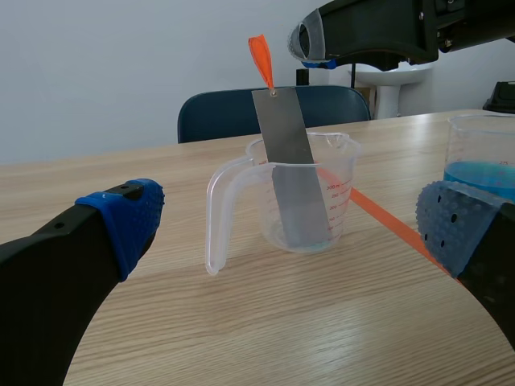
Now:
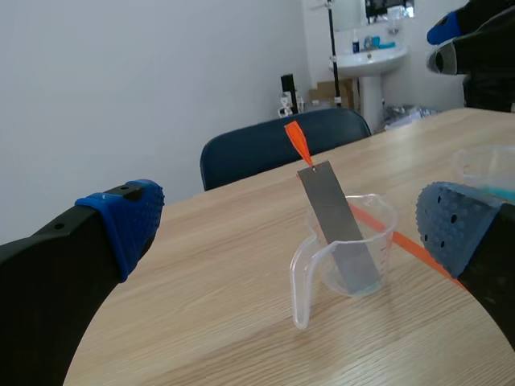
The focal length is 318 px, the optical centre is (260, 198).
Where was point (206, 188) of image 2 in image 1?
[180, 141]
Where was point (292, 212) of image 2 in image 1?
hidden
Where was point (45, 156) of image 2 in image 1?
[33, 99]
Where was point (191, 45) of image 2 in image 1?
[207, 15]
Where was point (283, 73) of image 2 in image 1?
[300, 66]
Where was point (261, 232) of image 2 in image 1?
hidden
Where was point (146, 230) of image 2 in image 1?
on the gripper
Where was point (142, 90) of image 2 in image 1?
[147, 51]
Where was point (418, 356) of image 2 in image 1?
[351, 327]
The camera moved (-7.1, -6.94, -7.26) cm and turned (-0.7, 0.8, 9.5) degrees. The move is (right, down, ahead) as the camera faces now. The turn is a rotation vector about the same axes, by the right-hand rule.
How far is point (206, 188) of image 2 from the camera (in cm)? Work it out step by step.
In image 1: (180, 141)
Lens distortion: small
Without the rotation = (180, 141) rotated by (0.7, -0.8, -9.5) degrees = (166, 151)
Disparity in x = 166 - 206 = -40 px
Pixels from centre = 166 - 260 = -94 px
Depth = (focal length · move right - pixels from centre · move ahead) / disparity = (318 · (-7.1) - (-94) · (-7.26)) / (-40) = (-2257.8 - 682.44) / (-40) = -2940.24 / (-40) = 73.5 cm
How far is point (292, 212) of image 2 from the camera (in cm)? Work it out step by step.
In image 1: hidden, so can't triangulate
Depth ≈ 53.4 cm
